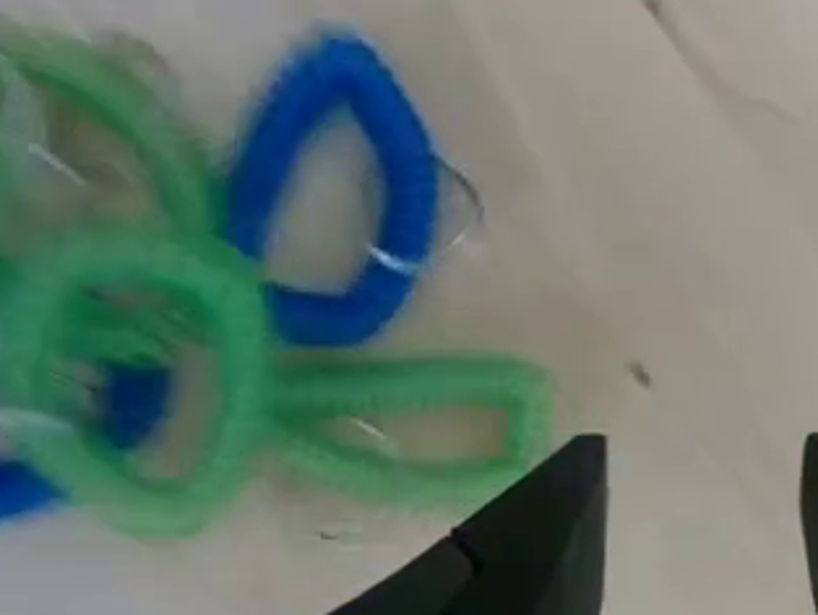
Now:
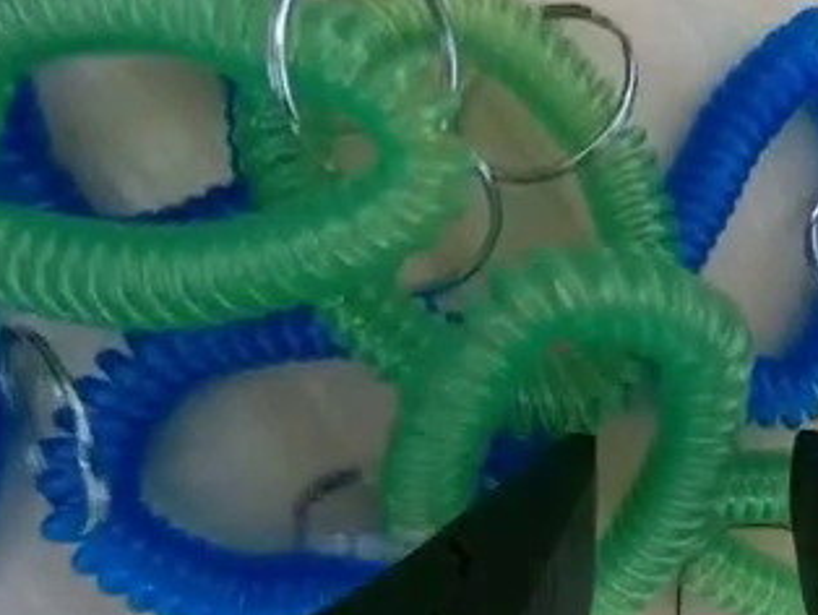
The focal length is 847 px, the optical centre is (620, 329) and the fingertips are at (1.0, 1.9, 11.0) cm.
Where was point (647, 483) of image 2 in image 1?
[225, 397]
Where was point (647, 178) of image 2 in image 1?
[193, 165]
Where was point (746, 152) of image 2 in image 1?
[283, 140]
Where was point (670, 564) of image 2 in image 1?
[242, 449]
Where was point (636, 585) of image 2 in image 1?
[221, 467]
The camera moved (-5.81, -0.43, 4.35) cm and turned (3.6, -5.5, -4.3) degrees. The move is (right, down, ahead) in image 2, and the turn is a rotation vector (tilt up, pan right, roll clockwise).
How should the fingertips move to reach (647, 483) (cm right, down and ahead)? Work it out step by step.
In image 1: (225, 397)
Lens distortion: small
Corrected for the turn = (225, 397) rotated by (-3.6, 5.5, 4.3) degrees = (312, 421)
Parallax in x = 312 - 647 = -335 px
Pixels from centre = 312 - 620 = -308 px
Depth = (focal length * move right - pixels from centre * move ahead) / parallax = (847 * (-5.81) - (-308) * 4.35) / (-335) = (-4921.07 - (-1339.8)) / (-335) = -3581.27 / (-335) = 10.7 cm
Right of the camera = (x - centre x) * depth / focal length = (647 - 620) * 10.7 / 847 = 0.3 cm
Down from the camera = (y - centre y) * depth / focal length = (483 - 329) * 10.7 / 847 = 1.9 cm
Offset = (right, down, depth) - fingertips = (0.3, 1.9, 10.7) - (1.0, 1.9, 11.0) = (-0.7, 0.0, -0.3) cm
Between the fingers? yes
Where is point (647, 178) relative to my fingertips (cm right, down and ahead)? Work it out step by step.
In image 1: (193, 165)
Lens distortion: small
Corrected for the turn = (193, 165) rotated by (-3.6, 5.5, 4.3) degrees = (305, 198)
Parallax in x = 305 - 647 = -342 px
Pixels from centre = 305 - 620 = -315 px
Depth = (focal length * move right - pixels from centre * move ahead) / parallax = (847 * (-5.81) - (-315) * 4.35) / (-342) = (-4921.07 - (-1370.25)) / (-342) = -3550.82 / (-342) = 10.4 cm
Right of the camera = (x - centre x) * depth / focal length = (647 - 620) * 10.4 / 847 = 0.3 cm
Down from the camera = (y - centre y) * depth / focal length = (178 - 329) * 10.4 / 847 = -1.9 cm
Offset = (right, down, depth) - fingertips = (0.3, -1.9, 10.4) - (1.0, 1.9, 11.0) = (-0.7, -3.8, -0.6) cm
Between the fingers? no
